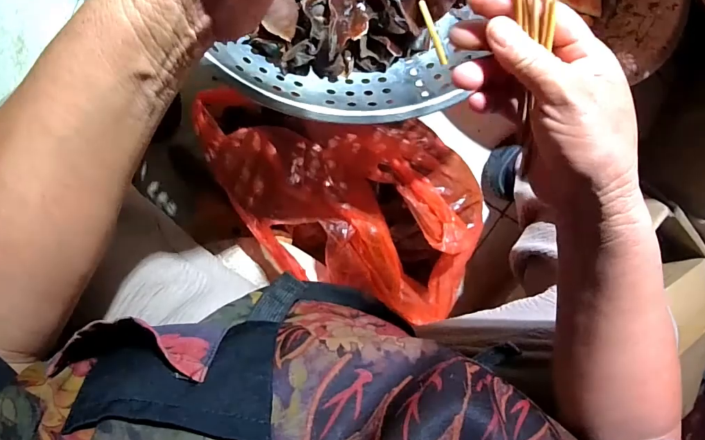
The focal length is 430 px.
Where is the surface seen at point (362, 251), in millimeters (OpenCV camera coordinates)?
(12, 36, 501)

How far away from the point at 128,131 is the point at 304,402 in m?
0.14

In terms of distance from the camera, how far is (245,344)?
192mm

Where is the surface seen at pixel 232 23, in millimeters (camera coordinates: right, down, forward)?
(-53, -86, 169)

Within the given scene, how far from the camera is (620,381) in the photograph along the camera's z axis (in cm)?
21.2

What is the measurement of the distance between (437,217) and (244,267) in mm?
229

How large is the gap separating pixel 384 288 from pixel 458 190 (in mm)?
151

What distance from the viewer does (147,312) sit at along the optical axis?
298 millimetres

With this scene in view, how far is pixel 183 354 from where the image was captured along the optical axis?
0.17 m

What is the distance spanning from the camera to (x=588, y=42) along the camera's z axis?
0.616 ft

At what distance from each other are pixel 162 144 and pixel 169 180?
0.06 meters

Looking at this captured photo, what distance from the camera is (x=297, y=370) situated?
0.17 m

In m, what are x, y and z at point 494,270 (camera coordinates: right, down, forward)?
(0.259, 0.093, 0.748)

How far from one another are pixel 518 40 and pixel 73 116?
0.692ft

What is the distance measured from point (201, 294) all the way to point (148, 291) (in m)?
0.07

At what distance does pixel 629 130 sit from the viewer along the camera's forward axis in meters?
0.18

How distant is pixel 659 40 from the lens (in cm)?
45.3

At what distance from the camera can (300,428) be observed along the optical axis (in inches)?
6.16
